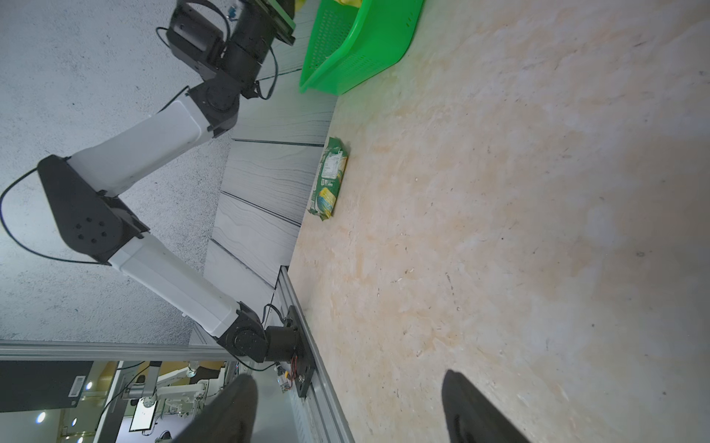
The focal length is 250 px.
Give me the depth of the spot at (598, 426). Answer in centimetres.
Estimated at 12.8 cm.
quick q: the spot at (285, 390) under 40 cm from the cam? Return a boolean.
false
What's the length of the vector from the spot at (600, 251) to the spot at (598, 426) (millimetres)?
About 86 mm.
